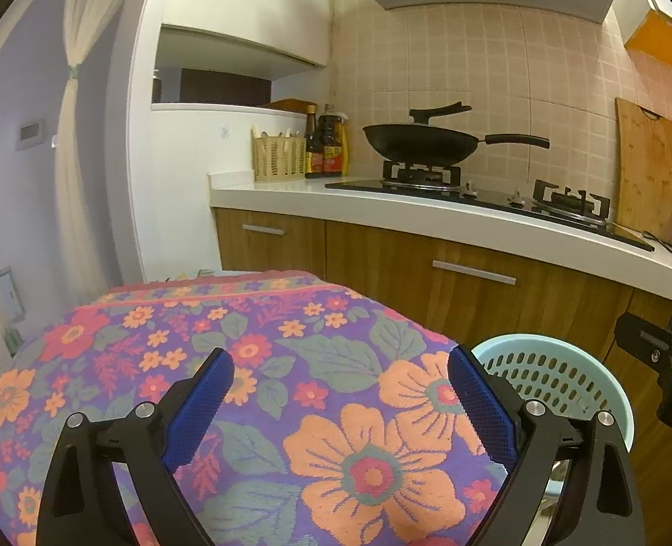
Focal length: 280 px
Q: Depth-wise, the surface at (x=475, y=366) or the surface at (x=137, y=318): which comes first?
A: the surface at (x=475, y=366)
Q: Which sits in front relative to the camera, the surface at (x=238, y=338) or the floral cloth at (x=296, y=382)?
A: the floral cloth at (x=296, y=382)
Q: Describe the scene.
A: A surface draped with a purple cloth patterned with orange and pink flowers fills the foreground, with two dark gripper fingers with blue pads in front of it. Behind it is a counter with a black pan on a gas stove, some bottles and a yellowish basket. A light blue perforated basket sits at the lower right.
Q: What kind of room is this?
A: A kitchen
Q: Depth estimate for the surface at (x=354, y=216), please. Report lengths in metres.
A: 0.508 metres
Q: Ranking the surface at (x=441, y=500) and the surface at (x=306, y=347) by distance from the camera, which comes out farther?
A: the surface at (x=306, y=347)
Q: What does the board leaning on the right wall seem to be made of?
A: It seems to be made of wood.
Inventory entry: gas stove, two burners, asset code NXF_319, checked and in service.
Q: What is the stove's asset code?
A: NXF_319
